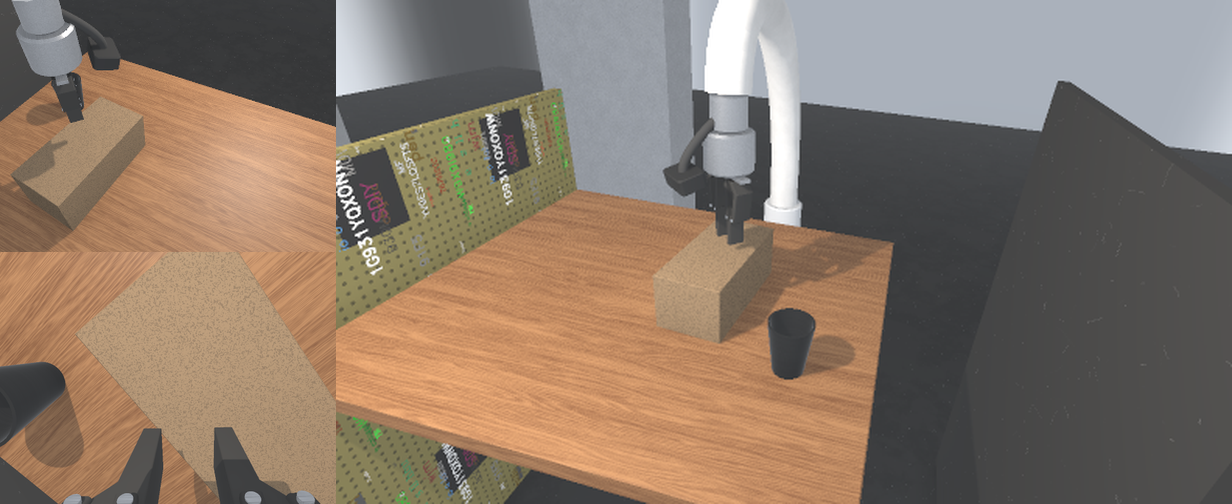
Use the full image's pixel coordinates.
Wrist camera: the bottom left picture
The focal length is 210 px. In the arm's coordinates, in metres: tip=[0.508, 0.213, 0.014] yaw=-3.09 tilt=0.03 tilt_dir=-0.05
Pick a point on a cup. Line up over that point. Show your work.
Cup: pixel (21, 396)
Going straight down, the gripper lands at: (189, 414)
Error right in the image: about -0.138 m
Error up in the image: about 0.004 m
Image right, in the arm's axes = (cos(yaw), sin(yaw)) = (cos(-3.09), sin(-3.09)) = (-0.999, -0.052)
Image up, in the arm's axes = (-sin(yaw), cos(yaw)) = (0.052, -0.999)
Move = error right * image right + error up * image up = -0.138 * (-0.999, -0.052) + 0.004 * (0.052, -0.999) = (0.138, 0.003) m
Goal = tip + move = (0.508, 0.213) + (0.138, 0.003) = (0.646, 0.216) m
Distance to move = sqrt(0.138^2 + 0.003^2) = 0.138 m
Lined up before moving (within 0.02 m)? 0.138 >= 0.02, so no
